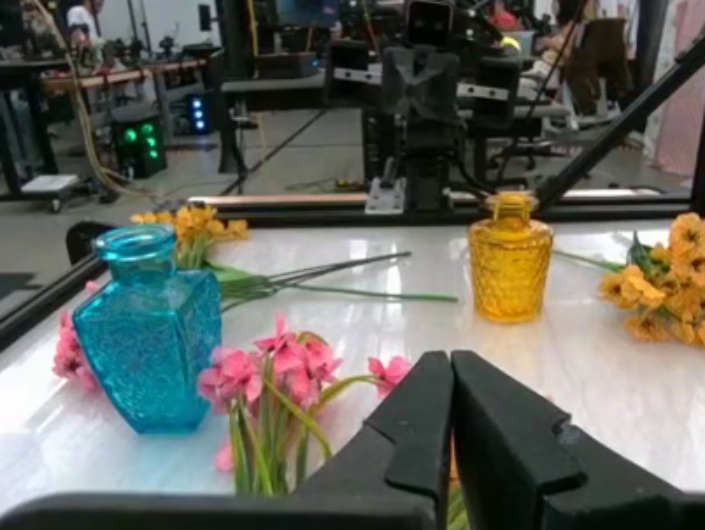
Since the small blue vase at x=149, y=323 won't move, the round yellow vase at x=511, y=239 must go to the left in the image to meet it.
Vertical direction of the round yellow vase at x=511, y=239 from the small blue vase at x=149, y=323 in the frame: up
